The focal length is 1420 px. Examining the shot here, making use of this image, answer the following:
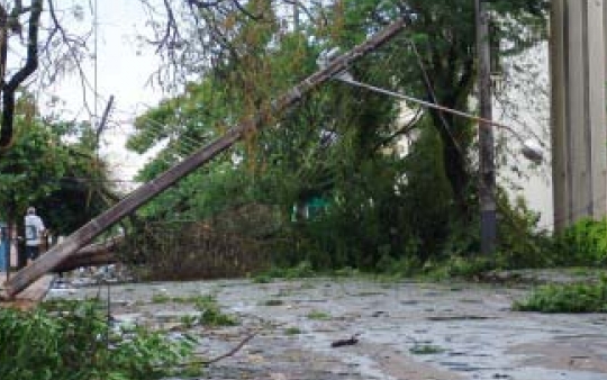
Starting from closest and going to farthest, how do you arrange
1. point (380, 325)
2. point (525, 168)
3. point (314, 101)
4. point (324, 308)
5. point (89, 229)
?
point (380, 325) < point (324, 308) < point (89, 229) < point (314, 101) < point (525, 168)

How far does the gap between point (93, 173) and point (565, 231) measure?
85.5 ft

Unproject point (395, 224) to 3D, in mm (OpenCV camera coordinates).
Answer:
(2489, 931, 38666)

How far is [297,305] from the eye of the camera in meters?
25.1

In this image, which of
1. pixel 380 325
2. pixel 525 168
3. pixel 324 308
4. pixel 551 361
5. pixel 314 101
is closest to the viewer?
pixel 551 361

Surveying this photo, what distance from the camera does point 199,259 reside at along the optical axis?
1443 inches

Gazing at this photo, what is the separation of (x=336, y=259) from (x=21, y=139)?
19.2 metres

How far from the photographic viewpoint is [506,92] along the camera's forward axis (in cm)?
4268

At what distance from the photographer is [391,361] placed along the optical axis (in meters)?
14.8

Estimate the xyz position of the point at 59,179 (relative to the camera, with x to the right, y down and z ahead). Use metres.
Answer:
(-3.88, -0.17, 22.42)

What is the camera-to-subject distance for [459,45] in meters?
38.0

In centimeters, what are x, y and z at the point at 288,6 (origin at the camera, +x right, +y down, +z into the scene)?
(-20, -245, 1888)

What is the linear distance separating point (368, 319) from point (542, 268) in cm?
1691

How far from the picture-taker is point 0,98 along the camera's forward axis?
19.9m

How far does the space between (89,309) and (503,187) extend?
29.8 m

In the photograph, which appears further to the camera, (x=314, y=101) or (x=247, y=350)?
(x=314, y=101)

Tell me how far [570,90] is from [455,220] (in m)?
7.90

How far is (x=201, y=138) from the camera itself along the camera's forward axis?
33153 mm

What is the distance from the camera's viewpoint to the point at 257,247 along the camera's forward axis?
1496 inches

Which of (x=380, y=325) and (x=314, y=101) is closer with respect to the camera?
(x=380, y=325)

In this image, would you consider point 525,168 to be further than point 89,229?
Yes

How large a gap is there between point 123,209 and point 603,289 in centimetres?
1071

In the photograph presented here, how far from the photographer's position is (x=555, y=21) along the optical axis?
146ft
